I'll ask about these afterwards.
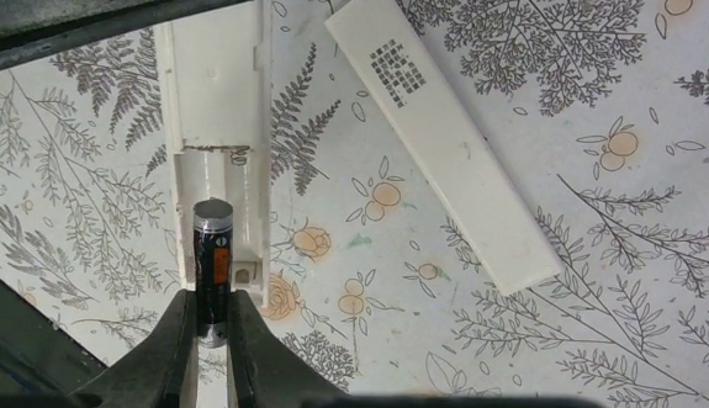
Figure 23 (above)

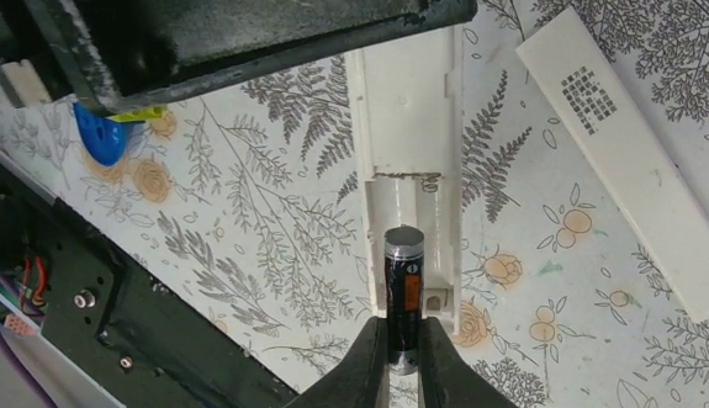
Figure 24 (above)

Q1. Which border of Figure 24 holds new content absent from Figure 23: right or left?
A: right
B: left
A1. B

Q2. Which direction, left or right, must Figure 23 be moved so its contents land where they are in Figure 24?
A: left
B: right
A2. B

